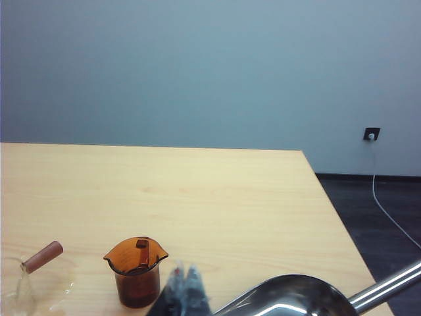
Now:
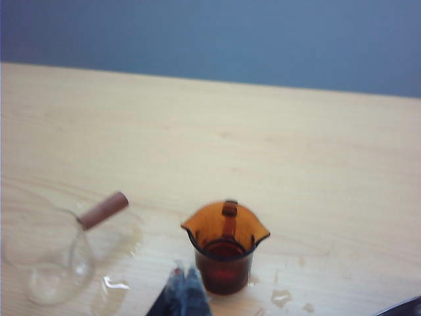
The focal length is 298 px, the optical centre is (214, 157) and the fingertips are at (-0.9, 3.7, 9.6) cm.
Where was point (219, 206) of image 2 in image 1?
[134, 241]
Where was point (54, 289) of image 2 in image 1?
out of view
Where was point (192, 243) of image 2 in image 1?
[113, 269]
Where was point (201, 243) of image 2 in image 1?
[121, 269]
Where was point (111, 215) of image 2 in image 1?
[49, 259]
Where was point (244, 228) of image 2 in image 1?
[152, 255]
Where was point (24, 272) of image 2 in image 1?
out of view
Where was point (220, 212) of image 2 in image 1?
[135, 245]
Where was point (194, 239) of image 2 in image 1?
[114, 266]
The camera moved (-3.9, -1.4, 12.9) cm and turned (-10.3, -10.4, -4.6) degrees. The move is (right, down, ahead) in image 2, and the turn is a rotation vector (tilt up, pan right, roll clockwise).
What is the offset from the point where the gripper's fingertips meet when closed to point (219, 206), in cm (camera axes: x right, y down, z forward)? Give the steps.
Same point in image 1: (134, 241)
Lens distortion: small
Corrected for the turn = (134, 241) rotated by (10.3, 10.4, 4.6) degrees = (188, 179)
Shift in x = 188 − 219 = -31 px
Pixels from centre = 188 − 214 = -26 px
Depth = (focal length × move right − pixels from centre × move ahead) / shift = (298 × (-3.9) − (-26) × 12.9) / (-31) = (-1162.2 − (-335.4)) / (-31) = -826.8 / (-31) = 26.7 cm
Right of the camera = (x − centre x) × depth / focal length = (219 − 214) × 26.7 / 298 = 0.4 cm
Down from the camera = (y − centre y) × depth / focal length = (206 − 157) × 26.7 / 298 = 4.4 cm
Offset = (right, down, depth) − fingertips = (0.4, 4.4, 26.7) − (-0.9, 3.7, 9.6) = (1.3, 0.7, 17.1) cm
Between the fingers? no
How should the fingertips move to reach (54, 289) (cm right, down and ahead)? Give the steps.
Same point in image 1: out of view, so can't triangulate
Depth ≈ 26.2 cm
Right of the camera ≈ -13.9 cm
Down from the camera ≈ 11.6 cm
Offset = (right, down, depth) − fingertips = (-13.9, 11.6, 26.2) − (-0.9, 3.7, 9.6) = (-13.0, 7.9, 16.6) cm
Between the fingers? no
